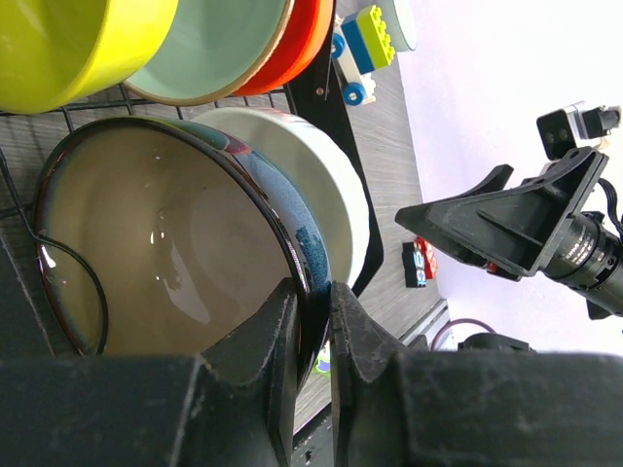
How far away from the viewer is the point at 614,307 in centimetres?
34.3

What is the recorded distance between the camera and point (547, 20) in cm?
70.8

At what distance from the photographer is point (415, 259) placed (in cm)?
63.8

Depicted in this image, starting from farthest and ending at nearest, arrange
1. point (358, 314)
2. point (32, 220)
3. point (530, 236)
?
1. point (530, 236)
2. point (32, 220)
3. point (358, 314)

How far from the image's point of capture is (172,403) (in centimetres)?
3.3

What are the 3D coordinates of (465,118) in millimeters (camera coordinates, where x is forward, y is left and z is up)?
(779, -288, 215)

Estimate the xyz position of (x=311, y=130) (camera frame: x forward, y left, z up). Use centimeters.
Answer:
(18.5, 0.0, 4.5)

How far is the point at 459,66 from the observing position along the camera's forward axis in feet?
2.554

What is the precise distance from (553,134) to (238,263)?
1.033 ft

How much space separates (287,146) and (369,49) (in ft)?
1.222

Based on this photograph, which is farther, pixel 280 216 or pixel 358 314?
pixel 280 216

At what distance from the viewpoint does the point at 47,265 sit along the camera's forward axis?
0.176 meters

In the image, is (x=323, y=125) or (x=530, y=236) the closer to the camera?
(x=530, y=236)

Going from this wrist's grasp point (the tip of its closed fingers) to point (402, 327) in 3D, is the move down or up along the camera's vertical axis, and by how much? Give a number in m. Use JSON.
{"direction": "down", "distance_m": 0.114}

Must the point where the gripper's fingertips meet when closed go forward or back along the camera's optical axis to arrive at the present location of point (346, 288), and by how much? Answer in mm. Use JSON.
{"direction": "back", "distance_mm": 22}

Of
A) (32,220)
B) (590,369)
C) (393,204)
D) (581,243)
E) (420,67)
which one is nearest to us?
(590,369)

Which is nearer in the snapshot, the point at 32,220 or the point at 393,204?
the point at 32,220

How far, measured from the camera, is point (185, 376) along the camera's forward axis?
35 millimetres

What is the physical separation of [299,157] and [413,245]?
0.496 m

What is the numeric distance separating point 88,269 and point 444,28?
80.6 cm

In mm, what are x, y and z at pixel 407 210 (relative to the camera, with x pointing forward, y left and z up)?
(378, -87, 21)

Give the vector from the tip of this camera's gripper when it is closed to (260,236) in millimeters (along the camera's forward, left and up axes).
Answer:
(20, 20, 17)

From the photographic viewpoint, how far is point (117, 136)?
0.499 ft

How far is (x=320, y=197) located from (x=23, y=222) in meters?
0.119

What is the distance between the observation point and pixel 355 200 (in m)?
0.184

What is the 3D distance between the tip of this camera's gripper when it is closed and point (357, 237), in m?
0.042

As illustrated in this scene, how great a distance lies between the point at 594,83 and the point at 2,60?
0.805m
